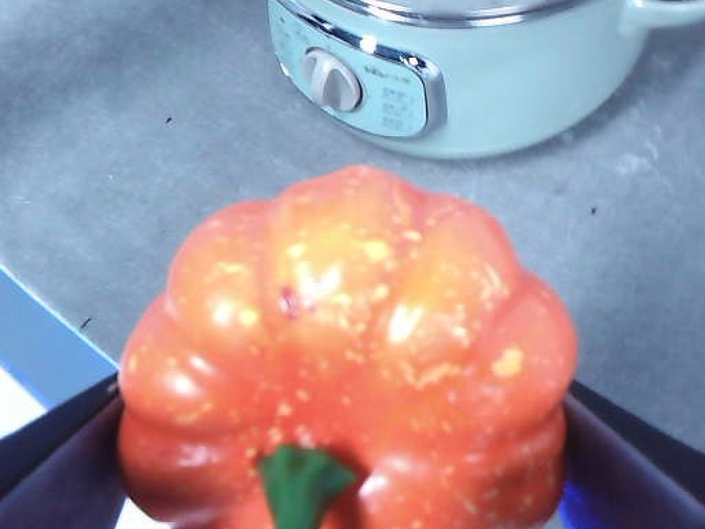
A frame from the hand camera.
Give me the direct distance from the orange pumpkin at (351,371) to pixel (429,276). 0.7 inches
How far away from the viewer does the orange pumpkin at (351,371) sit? 3.6 inches
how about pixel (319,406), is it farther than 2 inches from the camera yes
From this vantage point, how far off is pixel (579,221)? 15.6 inches
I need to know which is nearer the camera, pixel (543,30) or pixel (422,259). pixel (422,259)
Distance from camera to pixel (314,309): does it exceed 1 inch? yes
